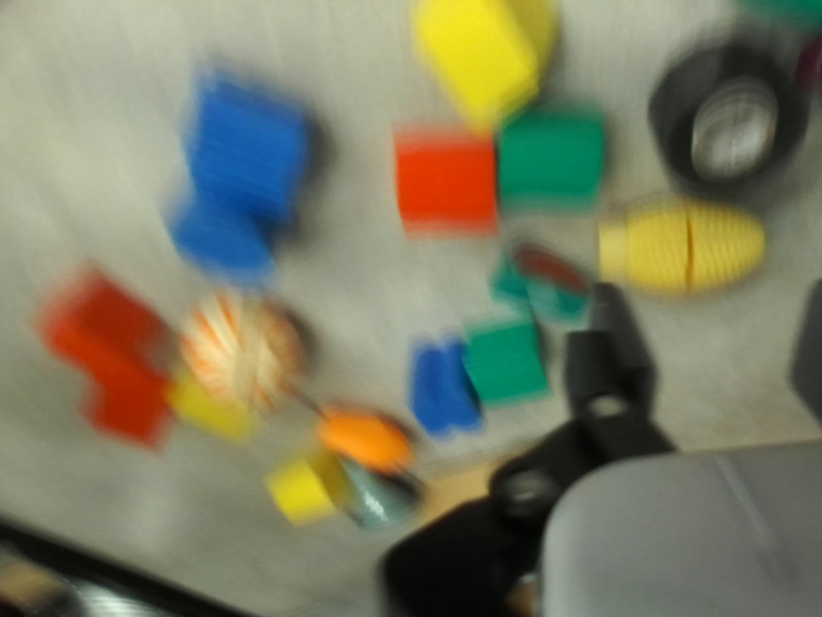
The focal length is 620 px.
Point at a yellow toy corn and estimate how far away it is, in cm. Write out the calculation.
Position in the image: (708, 247)
Edge pixels: (597, 238), (763, 257)
Size in the image = √((763 - 597)² + (257 - 238)²) = 167 px
Real size ≈ 7.7 cm
Depth = focal length × real size / size in the image = 620 × 7.7 / 167 = 28.6 cm
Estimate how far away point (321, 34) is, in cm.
23.8
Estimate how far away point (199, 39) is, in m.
0.240
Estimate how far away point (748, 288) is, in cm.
34.1
